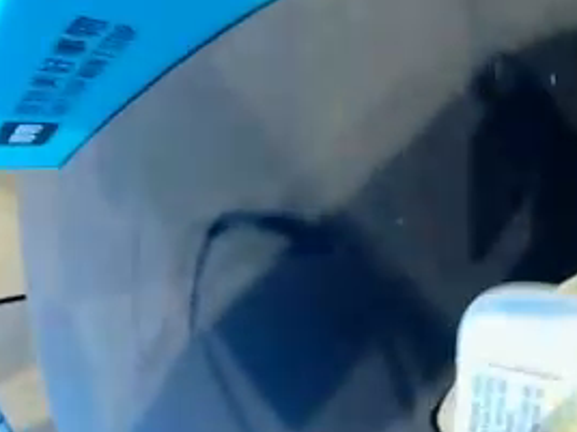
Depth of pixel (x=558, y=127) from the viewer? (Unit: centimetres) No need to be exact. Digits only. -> 14
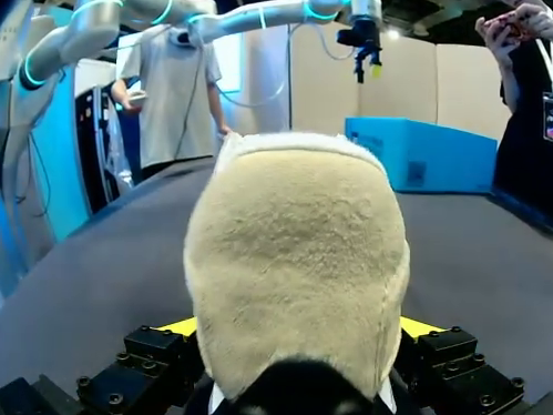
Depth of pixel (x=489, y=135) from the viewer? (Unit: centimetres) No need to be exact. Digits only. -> 128
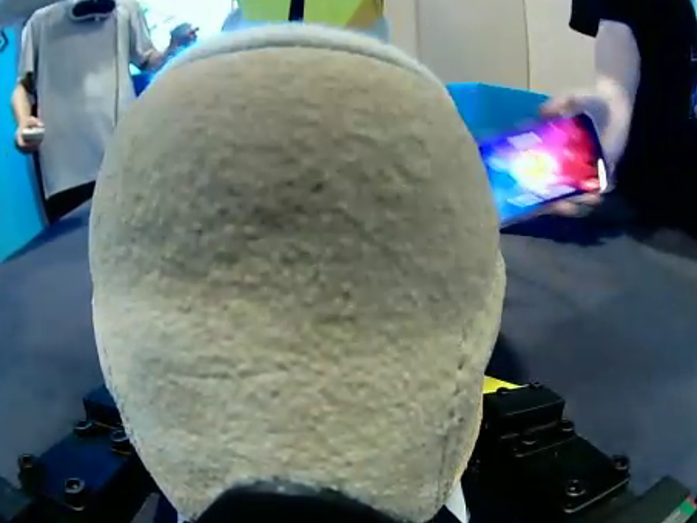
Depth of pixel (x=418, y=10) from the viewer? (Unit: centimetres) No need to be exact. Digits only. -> 163
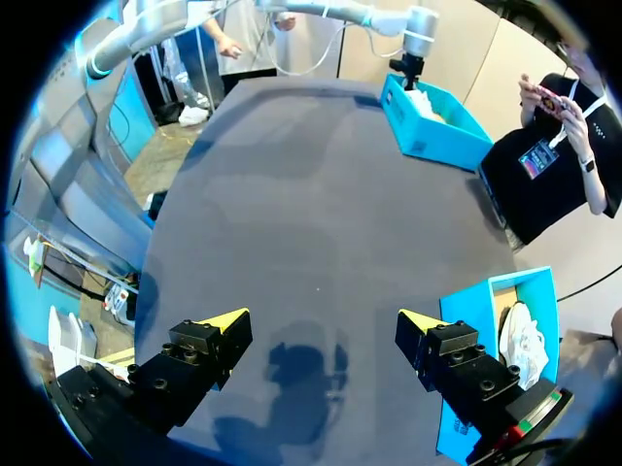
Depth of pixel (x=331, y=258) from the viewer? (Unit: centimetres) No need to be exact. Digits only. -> 38
